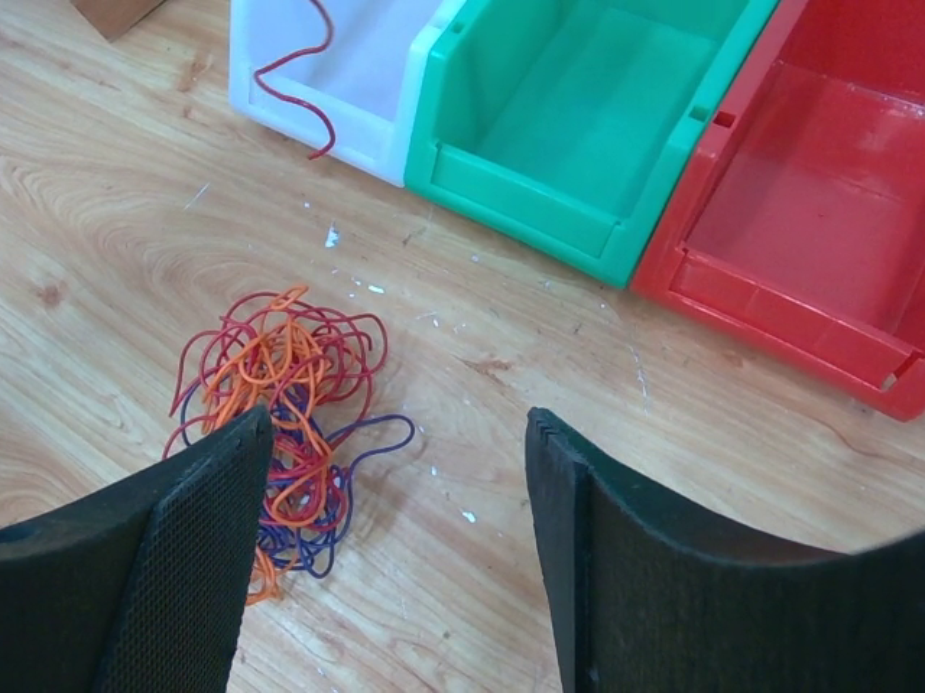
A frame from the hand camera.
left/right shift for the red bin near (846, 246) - Right 20.5 centimeters.
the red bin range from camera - 29.2 centimeters.
